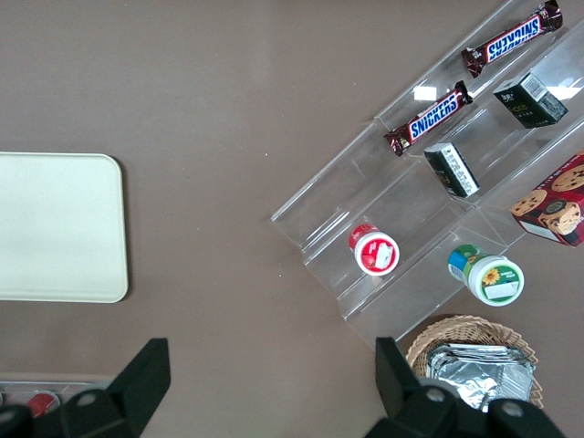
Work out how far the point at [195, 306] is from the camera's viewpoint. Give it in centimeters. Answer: 64.4 cm.
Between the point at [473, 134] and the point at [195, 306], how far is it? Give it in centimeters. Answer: 54.9 cm.
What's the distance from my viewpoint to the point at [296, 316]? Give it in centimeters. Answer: 64.1 cm.
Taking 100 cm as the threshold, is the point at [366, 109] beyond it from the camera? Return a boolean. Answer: False
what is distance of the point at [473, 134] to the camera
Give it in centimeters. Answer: 58.2 cm.
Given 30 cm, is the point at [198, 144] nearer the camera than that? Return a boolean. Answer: False
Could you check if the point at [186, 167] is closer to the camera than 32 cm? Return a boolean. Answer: False
